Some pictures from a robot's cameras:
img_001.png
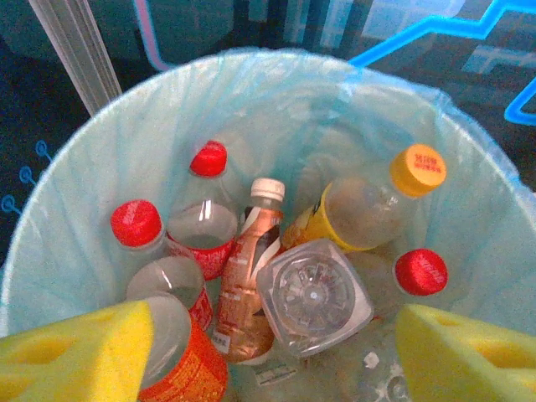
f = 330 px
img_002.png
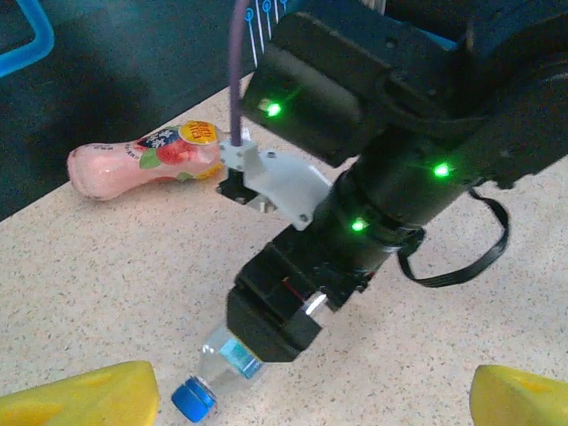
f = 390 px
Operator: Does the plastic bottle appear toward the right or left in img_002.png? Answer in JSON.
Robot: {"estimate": "left"}
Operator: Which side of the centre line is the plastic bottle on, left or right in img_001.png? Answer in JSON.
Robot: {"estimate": "right"}
